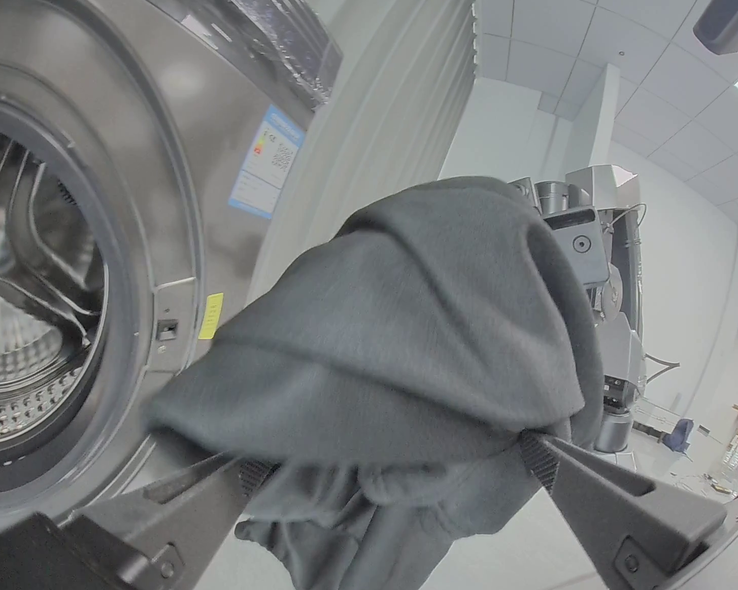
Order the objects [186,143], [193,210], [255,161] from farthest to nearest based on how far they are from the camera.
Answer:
[255,161] → [193,210] → [186,143]

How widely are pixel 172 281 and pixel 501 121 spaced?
9.367 ft

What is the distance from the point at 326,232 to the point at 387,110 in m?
0.658

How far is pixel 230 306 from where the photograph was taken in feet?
0.956

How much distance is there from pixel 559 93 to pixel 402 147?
1922 millimetres

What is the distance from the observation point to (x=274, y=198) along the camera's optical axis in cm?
29.0

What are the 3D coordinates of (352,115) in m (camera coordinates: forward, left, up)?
(0.933, 0.076, 0.709)

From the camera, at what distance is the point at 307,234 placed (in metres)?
1.034

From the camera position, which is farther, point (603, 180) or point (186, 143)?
point (603, 180)

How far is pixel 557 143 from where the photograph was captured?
1923mm

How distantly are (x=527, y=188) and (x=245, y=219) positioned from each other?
26.7 centimetres

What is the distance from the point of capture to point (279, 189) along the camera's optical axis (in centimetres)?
29.0

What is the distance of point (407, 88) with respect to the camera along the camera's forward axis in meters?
1.154

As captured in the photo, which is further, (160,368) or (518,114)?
(518,114)

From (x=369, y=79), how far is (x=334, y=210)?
57.4 centimetres

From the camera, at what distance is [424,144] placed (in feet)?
5.456

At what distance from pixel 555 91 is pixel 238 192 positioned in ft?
9.916

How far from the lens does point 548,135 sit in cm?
194.1

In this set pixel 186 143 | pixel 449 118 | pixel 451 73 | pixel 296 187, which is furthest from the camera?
pixel 449 118

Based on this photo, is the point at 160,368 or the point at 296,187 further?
the point at 296,187

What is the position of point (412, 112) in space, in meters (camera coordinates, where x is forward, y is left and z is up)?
(1.323, -0.231, 1.051)

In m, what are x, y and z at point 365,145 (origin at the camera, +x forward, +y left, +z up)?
(1.106, 0.026, 0.677)

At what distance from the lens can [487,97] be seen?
207.5 cm
